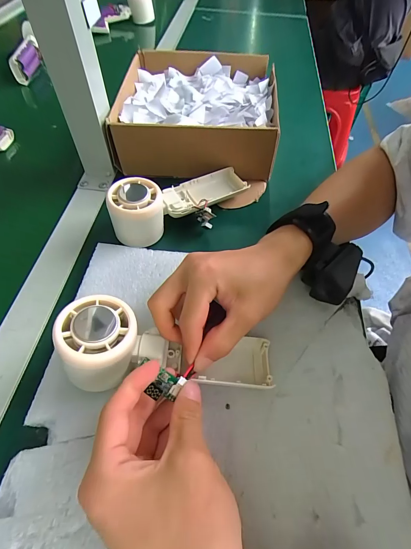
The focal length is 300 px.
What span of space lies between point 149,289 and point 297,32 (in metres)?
0.879

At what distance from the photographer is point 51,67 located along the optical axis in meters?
0.301

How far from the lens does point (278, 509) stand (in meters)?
0.201

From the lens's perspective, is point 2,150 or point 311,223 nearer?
point 311,223

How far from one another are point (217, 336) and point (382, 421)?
144 mm

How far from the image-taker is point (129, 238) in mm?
326

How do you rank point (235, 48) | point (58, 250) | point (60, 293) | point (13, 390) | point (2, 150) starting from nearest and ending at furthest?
point (13, 390), point (60, 293), point (58, 250), point (2, 150), point (235, 48)

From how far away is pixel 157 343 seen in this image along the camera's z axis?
0.770ft

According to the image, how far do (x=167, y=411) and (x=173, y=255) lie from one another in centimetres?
15.5

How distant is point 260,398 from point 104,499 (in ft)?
0.447

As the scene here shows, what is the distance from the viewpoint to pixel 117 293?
0.290 meters

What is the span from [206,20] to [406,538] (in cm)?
102.3

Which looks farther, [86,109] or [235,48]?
[235,48]

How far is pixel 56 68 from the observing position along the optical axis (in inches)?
11.85

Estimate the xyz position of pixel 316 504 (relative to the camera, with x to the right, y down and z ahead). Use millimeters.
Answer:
(75, 156, 203)

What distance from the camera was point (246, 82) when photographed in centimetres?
46.3

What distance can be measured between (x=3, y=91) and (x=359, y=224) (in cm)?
65.6

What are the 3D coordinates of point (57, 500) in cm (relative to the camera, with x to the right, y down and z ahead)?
(-9.9, 15.0, 20.0)

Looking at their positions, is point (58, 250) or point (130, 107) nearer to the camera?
point (58, 250)

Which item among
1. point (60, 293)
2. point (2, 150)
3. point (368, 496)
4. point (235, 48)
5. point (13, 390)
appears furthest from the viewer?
point (235, 48)

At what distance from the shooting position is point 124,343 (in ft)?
0.684

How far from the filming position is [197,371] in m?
0.225

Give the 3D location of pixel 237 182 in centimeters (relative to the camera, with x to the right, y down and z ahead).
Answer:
(4.0, -11.6, 38.0)
